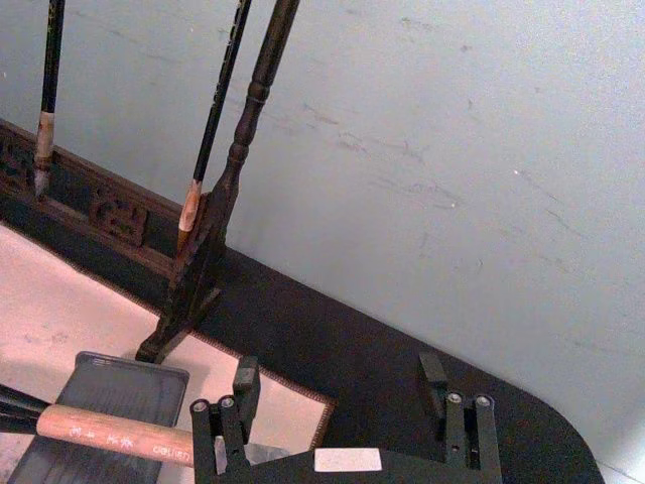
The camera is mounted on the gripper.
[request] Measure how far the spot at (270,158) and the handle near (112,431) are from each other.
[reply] Measured in 3D, the distance from the spot at (270,158) to the handle near (112,431) is 12 inches.
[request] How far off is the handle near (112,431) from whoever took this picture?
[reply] As far as I can tell, the handle near (112,431) is 7 inches from the camera.
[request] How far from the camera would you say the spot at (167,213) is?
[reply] The scene depth at the spot at (167,213) is 11 inches.
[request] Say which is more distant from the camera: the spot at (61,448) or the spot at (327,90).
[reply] Of the spot at (61,448) and the spot at (327,90), the one farther from the camera is the spot at (327,90).
